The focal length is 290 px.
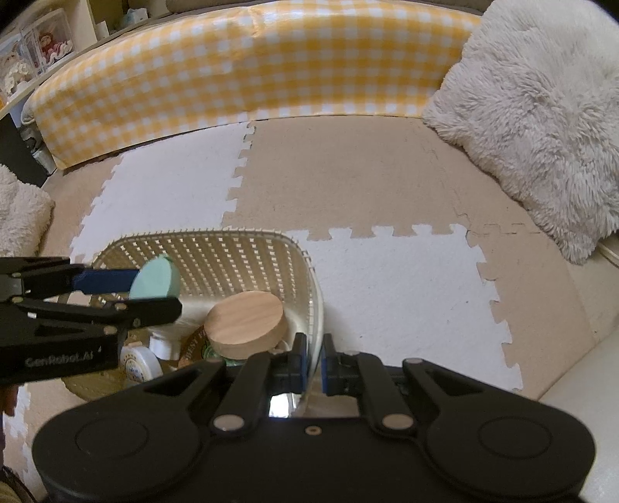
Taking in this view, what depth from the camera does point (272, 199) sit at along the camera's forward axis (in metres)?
0.354

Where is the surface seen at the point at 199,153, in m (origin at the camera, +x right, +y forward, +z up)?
(-0.199, 0.433, 0.196)

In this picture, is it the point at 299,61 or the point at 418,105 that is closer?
the point at 299,61

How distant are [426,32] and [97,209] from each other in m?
0.616

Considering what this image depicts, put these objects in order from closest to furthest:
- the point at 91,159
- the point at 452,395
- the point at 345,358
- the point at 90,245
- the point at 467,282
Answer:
the point at 452,395 < the point at 345,358 < the point at 467,282 < the point at 90,245 < the point at 91,159

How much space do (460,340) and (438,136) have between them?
358mm

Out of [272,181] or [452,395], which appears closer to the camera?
[452,395]

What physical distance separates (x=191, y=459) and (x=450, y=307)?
10.53 inches

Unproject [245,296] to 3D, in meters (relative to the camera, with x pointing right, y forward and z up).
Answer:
(-0.058, 0.229, -0.023)

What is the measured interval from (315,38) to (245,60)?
0.115m

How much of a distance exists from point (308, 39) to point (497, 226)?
1.252 feet

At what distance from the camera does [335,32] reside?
1.060 feet

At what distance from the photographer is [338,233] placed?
1.037 feet

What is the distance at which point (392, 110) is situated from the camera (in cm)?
46.1

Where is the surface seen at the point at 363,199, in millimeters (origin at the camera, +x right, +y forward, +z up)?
(58, 344, 85)

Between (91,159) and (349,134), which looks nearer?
(349,134)

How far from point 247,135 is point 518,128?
421 millimetres

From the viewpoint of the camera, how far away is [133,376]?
0.667ft

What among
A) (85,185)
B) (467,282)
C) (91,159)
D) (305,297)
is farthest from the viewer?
(91,159)

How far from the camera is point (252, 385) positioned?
0.235 feet

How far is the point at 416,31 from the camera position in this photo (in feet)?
1.026

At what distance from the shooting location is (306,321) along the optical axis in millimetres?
230

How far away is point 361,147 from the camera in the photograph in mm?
407
